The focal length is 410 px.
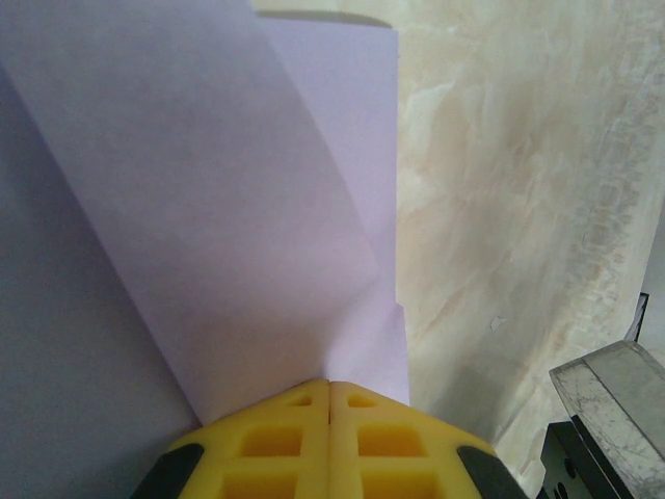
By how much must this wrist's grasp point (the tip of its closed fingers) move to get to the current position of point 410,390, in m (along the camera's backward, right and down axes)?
(-0.032, 0.026, 0.008)

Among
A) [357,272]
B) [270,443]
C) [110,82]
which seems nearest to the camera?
[110,82]

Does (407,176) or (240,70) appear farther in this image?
(407,176)

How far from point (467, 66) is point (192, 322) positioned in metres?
0.093

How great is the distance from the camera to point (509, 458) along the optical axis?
232mm

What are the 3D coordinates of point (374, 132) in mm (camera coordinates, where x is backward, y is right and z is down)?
(-87, 10, -26)

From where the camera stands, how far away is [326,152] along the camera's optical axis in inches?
3.08

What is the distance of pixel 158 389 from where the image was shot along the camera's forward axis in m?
0.064

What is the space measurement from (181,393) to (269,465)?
1.9cm

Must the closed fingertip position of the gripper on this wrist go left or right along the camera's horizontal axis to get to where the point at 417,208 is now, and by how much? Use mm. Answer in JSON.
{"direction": "right", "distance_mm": 23}

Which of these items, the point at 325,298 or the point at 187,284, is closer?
the point at 187,284

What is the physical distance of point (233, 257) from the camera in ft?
0.226

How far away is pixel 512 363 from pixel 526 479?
13.8 centimetres

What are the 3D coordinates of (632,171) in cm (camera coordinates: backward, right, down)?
(-29.4, 22.3, -6.0)

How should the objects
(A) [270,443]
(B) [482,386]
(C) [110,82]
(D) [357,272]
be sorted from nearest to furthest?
1. (C) [110,82]
2. (A) [270,443]
3. (D) [357,272]
4. (B) [482,386]

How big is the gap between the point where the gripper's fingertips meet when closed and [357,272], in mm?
30

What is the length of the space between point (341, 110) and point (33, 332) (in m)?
0.061

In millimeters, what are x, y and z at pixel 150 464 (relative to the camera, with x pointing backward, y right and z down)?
(-67, -29, 35)

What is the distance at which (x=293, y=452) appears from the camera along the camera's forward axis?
0.073 metres

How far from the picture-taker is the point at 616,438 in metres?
0.091

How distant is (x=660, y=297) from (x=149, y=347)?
694 mm

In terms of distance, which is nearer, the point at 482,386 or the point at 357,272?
the point at 357,272

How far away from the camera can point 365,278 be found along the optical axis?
9.6 cm

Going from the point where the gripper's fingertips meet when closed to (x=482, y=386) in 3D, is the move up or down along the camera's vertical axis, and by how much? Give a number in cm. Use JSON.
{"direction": "down", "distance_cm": 2.2}

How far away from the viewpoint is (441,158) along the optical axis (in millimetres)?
108

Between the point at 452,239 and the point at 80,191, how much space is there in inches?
3.91

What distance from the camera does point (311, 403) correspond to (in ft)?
0.260
